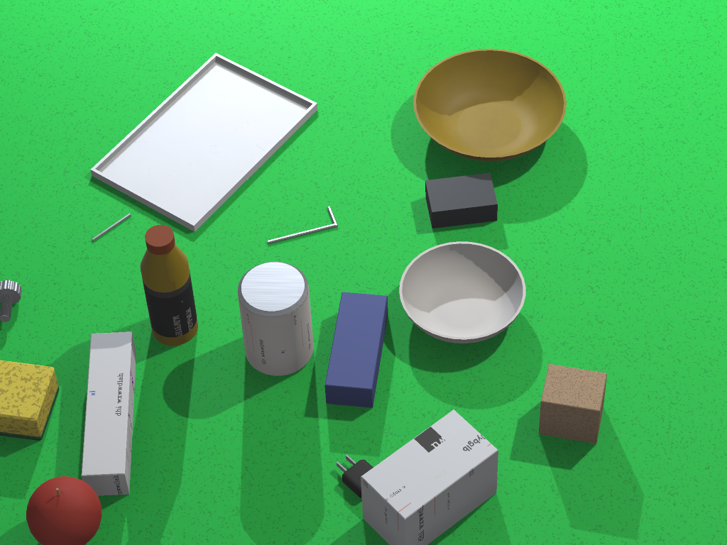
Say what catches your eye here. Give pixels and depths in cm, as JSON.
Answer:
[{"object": "bottle", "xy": [168, 288], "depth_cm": 202.5}]

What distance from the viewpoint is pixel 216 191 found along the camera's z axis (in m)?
2.24

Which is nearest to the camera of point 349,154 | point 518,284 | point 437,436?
point 437,436

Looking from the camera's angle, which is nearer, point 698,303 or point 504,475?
point 504,475

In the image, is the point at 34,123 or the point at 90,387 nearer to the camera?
the point at 90,387

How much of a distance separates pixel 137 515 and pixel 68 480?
88 millimetres

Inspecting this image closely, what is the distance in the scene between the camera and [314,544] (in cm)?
193.4

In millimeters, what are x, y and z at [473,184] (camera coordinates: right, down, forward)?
(126, -100, 2199)

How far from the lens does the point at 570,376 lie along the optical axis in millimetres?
1985

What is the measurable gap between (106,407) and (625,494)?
21.24 inches

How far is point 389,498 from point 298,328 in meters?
0.23

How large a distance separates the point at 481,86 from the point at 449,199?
20.2 cm

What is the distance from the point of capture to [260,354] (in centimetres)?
204.2

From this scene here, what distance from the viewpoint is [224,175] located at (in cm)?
225.4

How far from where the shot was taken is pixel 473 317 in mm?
2108

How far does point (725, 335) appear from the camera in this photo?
2.09 metres

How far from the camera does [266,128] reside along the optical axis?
2.30 metres

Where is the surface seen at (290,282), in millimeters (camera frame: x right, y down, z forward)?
(-76, 10, 2010)
